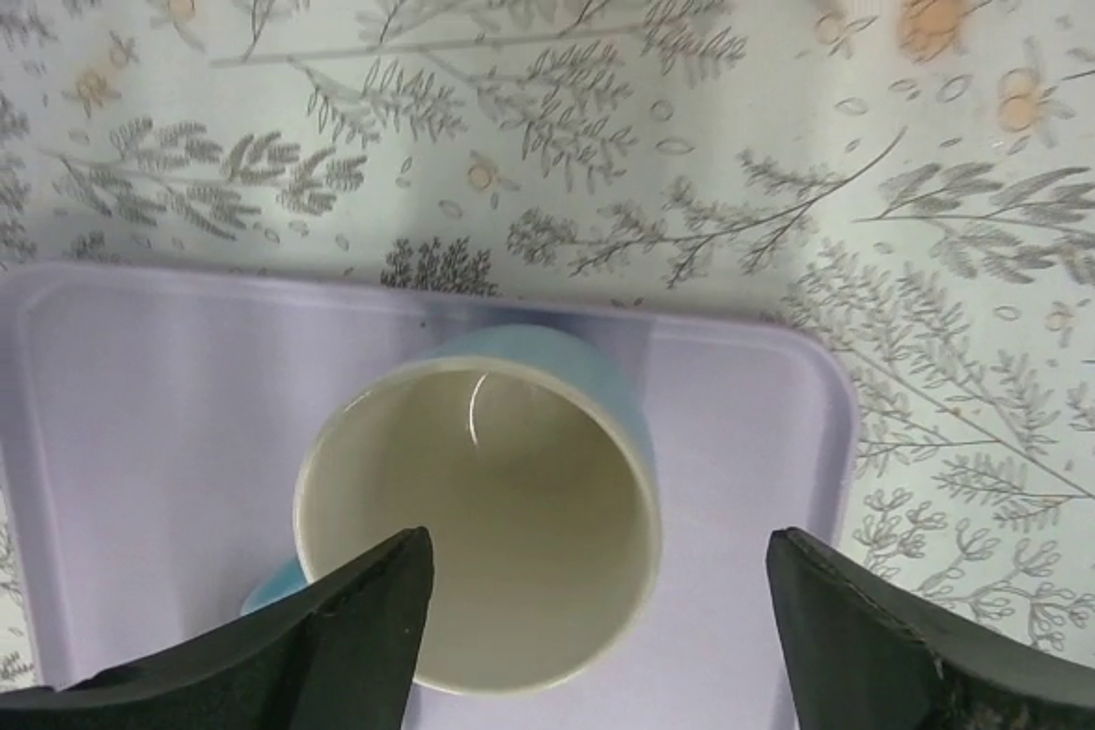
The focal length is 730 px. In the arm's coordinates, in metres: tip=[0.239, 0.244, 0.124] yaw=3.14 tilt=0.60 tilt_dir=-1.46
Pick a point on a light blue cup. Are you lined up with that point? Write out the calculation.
Light blue cup: pixel (476, 533)
Where the gripper would land if lowered straight down: (630, 421)
Gap right in the picture ≈ -0.044 m
Gap up in the picture ≈ -0.024 m
Picture right, in the arm's axes = (cos(yaw), sin(yaw)) = (cos(3.14), sin(3.14)) = (-1.000, 0.002)
Picture up, in the arm's axes = (-sin(yaw), cos(yaw)) = (-0.002, -1.000)
Move = gap right * picture right + gap up * picture up = -0.044 * (-1.000, 0.002) + (-0.024) * (-0.002, -1.000) = (0.044, 0.024) m
Goal = tip + move = (0.239, 0.244) + (0.044, 0.024) = (0.283, 0.268) m
Distance to move = sqrt(0.044^2 + 0.024^2) = 0.050 m
Lined up (within 0.02 m)? 0.050 >= 0.02, so no
